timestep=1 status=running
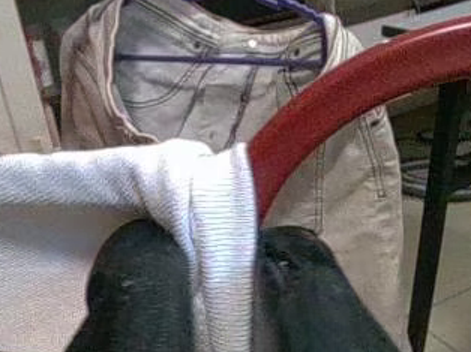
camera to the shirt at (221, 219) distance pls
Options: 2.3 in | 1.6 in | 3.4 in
3.4 in
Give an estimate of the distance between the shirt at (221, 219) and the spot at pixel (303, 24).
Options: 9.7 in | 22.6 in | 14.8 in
22.6 in
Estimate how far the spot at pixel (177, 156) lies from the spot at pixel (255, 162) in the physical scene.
0.5 in
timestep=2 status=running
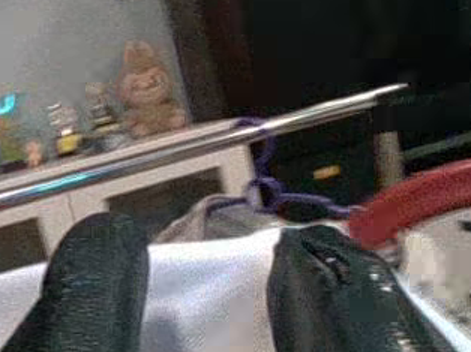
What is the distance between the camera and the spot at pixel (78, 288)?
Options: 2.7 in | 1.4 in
2.7 in
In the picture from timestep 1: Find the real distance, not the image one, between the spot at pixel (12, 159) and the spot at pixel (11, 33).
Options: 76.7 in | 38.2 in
38.2 in
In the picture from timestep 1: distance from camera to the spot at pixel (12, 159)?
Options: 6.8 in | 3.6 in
3.6 in
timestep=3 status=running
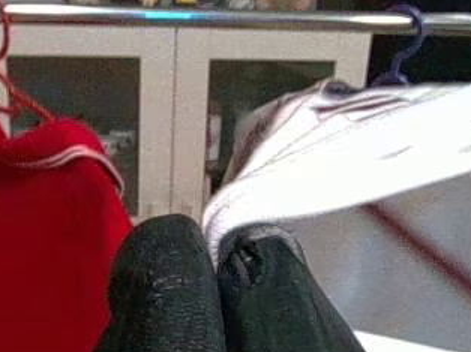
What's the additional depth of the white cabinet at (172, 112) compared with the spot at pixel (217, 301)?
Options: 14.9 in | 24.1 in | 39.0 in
39.0 in
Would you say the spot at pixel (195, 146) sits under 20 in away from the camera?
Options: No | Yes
No
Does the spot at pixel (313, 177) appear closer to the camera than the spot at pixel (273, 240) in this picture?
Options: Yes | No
No
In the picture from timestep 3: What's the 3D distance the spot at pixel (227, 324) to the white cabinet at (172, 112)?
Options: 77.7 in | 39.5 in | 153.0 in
39.5 in
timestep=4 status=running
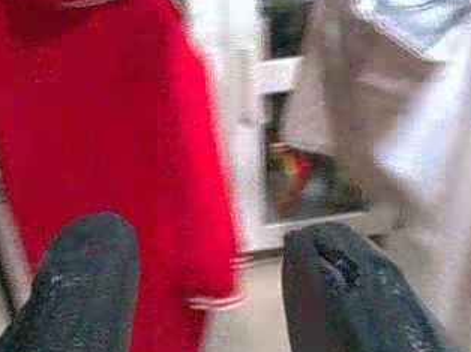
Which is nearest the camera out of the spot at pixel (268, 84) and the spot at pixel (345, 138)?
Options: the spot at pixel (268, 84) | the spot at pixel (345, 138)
the spot at pixel (345, 138)
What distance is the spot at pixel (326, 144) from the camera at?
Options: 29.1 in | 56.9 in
29.1 in
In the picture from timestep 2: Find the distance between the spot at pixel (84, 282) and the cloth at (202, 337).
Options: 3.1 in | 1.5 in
1.5 in
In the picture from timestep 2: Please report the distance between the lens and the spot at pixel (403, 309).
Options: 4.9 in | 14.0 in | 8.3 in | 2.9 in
2.9 in
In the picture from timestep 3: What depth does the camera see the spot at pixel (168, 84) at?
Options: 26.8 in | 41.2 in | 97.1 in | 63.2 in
41.2 in
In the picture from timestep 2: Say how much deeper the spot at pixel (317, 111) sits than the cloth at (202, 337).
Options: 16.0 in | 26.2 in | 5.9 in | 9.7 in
26.2 in
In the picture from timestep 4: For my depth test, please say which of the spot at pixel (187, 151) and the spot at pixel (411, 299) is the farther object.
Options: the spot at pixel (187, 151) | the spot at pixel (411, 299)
the spot at pixel (187, 151)
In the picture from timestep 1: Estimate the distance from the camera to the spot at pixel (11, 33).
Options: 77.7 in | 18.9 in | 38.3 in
38.3 in
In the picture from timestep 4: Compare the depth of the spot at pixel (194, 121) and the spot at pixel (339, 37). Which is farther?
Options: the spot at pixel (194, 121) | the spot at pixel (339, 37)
the spot at pixel (339, 37)
